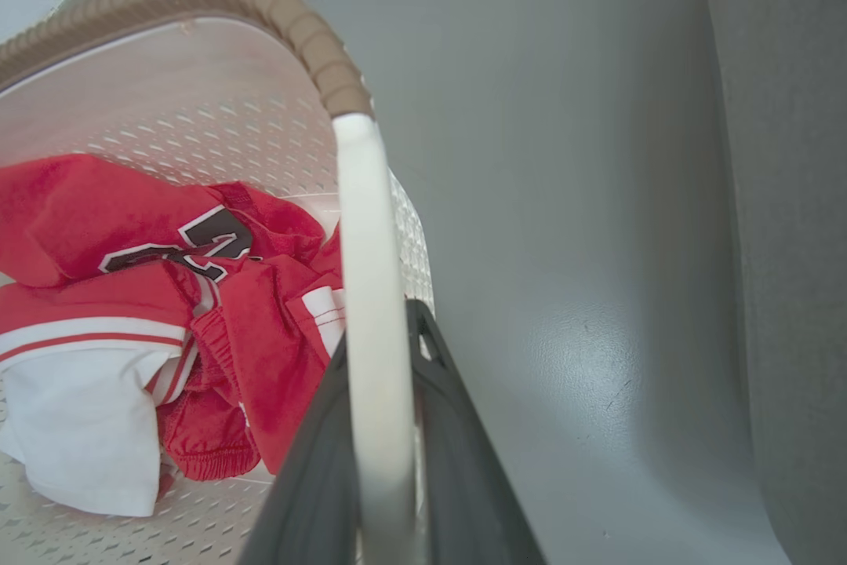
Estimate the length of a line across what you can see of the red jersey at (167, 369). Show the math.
True size ~ 18.2 cm
Edges: (127, 167), (189, 479)
Size in the image = sqrt((189 - 127)**2 + (479 - 167)**2) = 318 px
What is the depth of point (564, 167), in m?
0.219
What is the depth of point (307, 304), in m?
0.195
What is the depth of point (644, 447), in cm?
20.7
